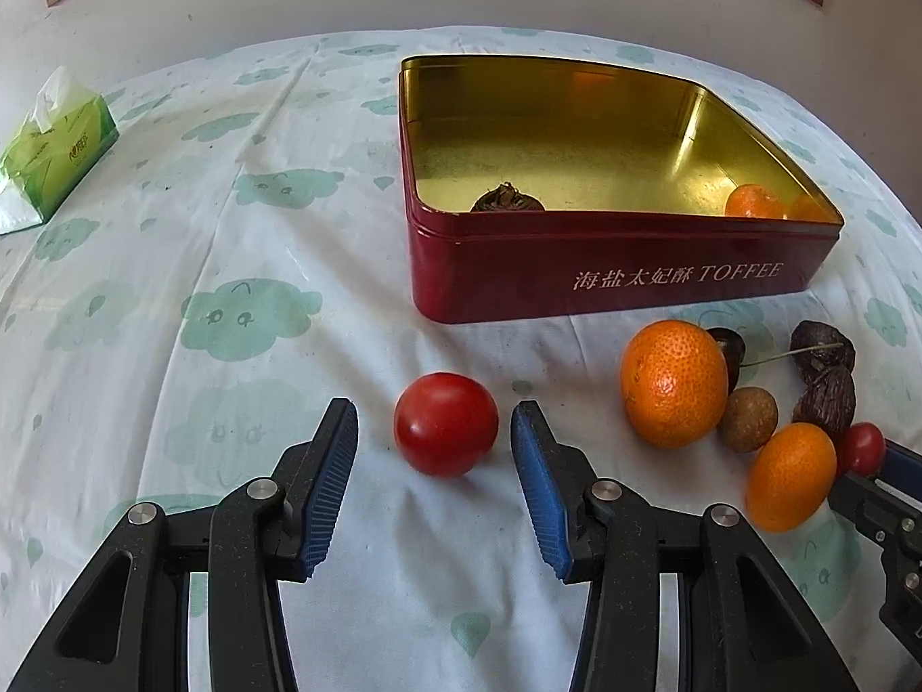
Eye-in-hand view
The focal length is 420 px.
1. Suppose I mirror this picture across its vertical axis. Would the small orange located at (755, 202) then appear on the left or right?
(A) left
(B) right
A
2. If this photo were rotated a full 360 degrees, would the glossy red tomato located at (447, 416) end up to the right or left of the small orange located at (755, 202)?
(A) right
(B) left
B
